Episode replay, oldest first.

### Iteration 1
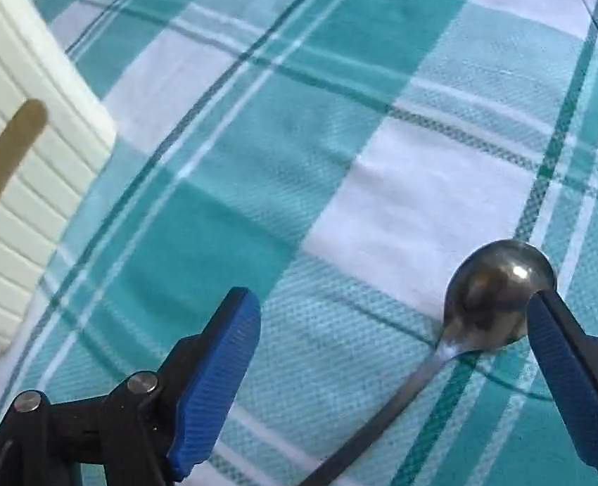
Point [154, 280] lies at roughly 0.187 m from the camera.
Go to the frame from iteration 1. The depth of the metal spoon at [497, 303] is 0.129 m.

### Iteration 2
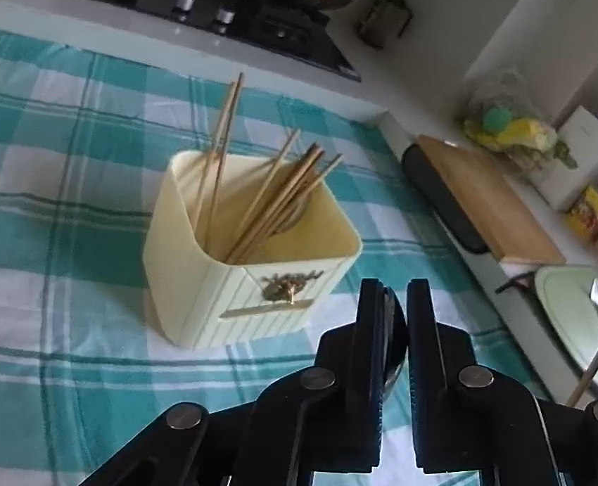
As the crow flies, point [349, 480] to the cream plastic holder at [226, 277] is 0.211 m.
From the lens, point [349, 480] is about 0.348 m away.
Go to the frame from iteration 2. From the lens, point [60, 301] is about 0.344 m away.
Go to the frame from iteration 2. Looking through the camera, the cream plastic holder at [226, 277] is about 0.310 m away.

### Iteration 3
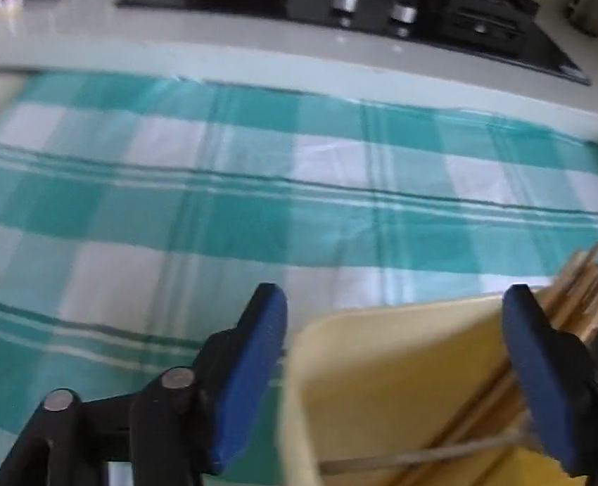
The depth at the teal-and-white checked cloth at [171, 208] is 0.371 m.
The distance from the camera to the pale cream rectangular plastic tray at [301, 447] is 0.150 m.
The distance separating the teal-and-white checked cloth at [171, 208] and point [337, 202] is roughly 0.152 m.
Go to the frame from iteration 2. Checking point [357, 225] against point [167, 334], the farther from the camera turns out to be point [357, 225].
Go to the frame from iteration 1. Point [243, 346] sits 0.110 m from the camera.

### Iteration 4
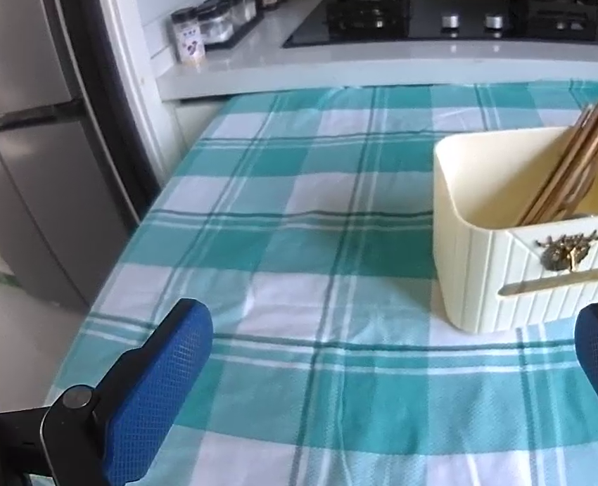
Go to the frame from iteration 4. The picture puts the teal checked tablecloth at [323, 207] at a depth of 0.503 m.
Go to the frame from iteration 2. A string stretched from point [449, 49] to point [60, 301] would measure 1.047 m.
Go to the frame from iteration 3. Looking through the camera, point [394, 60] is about 0.491 m away.
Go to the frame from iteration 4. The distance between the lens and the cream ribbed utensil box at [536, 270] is 0.283 m.
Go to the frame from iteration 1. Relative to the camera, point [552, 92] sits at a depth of 0.174 m.
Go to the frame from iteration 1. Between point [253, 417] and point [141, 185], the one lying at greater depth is point [141, 185].
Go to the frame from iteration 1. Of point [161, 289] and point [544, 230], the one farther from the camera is point [161, 289].
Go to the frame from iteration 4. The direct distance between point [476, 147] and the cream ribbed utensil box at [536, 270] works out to 0.126 m.
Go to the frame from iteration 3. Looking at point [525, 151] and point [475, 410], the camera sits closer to point [475, 410].
